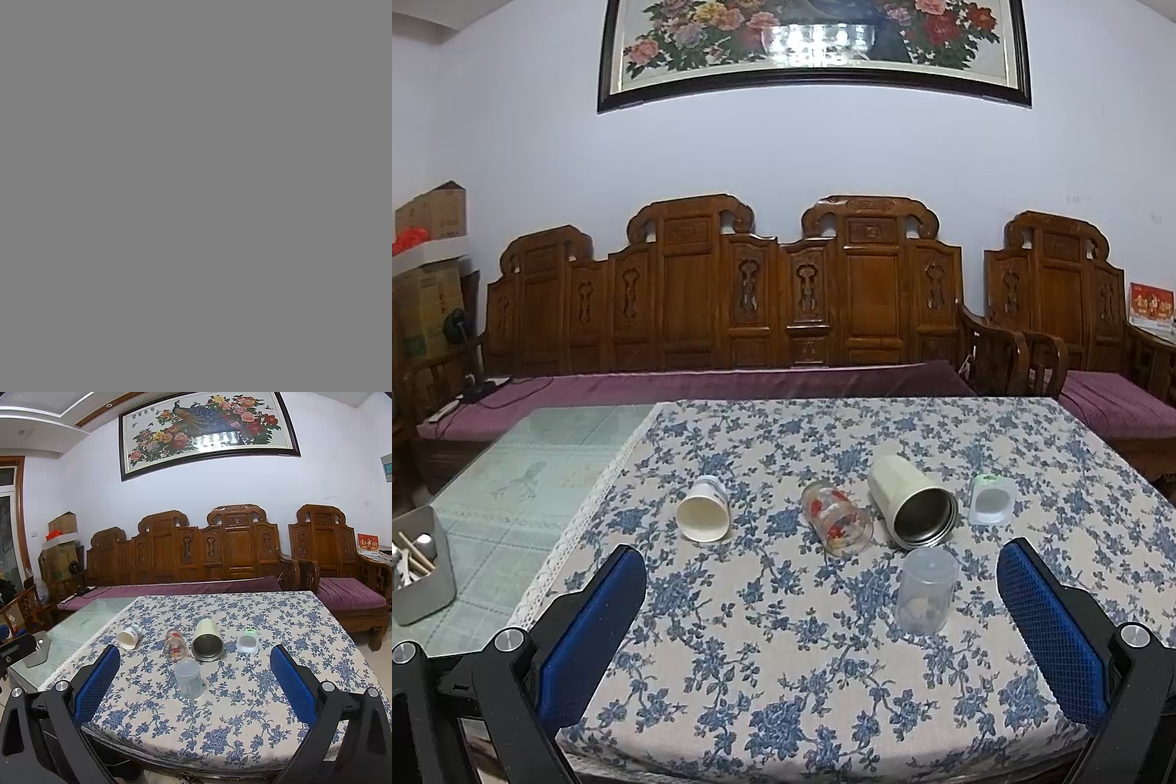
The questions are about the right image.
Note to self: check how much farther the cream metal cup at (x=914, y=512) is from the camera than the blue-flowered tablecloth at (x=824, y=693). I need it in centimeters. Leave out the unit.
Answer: 20.4
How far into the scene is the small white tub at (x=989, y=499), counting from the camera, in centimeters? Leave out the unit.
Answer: 53.8
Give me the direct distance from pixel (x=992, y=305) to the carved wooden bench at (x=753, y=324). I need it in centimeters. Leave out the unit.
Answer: 94.0
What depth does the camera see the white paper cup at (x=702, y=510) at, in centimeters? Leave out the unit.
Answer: 54.4
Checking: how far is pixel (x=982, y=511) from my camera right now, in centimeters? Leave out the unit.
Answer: 54.4
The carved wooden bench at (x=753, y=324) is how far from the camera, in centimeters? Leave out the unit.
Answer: 164.5
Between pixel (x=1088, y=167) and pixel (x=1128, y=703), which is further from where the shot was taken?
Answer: pixel (x=1088, y=167)
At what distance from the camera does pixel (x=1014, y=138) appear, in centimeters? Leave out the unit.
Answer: 139.5
